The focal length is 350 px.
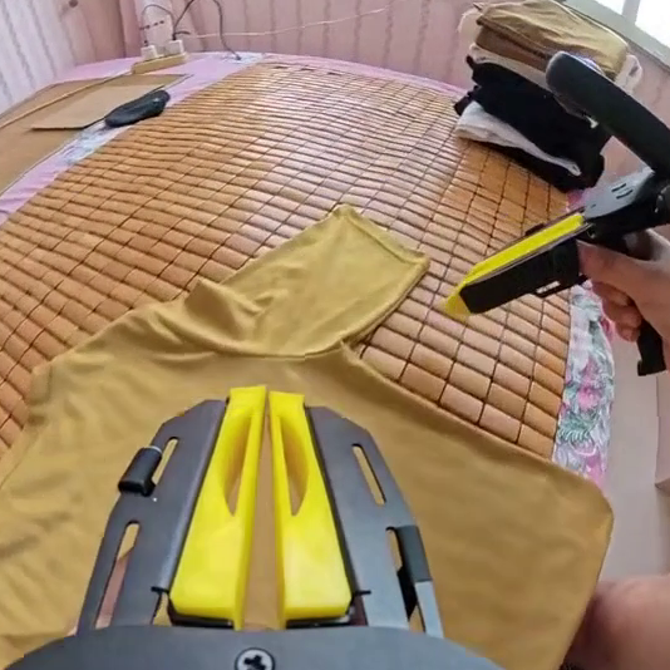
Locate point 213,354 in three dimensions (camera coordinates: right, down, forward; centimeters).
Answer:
(-12.7, 1.9, 35.7)

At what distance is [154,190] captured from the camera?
53.3cm

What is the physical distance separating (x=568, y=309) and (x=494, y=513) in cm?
32.1

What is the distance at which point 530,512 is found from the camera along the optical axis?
292 millimetres

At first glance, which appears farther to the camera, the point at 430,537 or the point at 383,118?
the point at 383,118

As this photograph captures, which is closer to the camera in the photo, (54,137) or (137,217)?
(137,217)

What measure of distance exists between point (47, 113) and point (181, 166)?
0.913 meters

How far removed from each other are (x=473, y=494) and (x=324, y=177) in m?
0.509

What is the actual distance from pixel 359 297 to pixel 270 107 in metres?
0.626

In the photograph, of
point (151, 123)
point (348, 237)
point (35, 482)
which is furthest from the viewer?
point (151, 123)

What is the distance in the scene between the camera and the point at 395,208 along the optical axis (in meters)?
0.525

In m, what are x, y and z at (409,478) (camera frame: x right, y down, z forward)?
(0.071, 0.127, 0.302)

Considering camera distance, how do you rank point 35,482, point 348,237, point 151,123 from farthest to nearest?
point 151,123 → point 348,237 → point 35,482

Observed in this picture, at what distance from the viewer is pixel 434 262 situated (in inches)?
18.44

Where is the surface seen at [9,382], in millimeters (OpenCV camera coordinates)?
(-398, 44, 310)

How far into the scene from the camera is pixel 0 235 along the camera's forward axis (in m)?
0.471

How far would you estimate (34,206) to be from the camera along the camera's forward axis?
1.702 feet

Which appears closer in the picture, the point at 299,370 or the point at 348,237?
the point at 299,370

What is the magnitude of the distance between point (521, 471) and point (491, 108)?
727 mm

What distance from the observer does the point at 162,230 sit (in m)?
0.469

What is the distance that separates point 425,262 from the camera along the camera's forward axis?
463 millimetres

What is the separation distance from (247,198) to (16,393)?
1.405 ft

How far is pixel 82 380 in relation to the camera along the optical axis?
318 mm
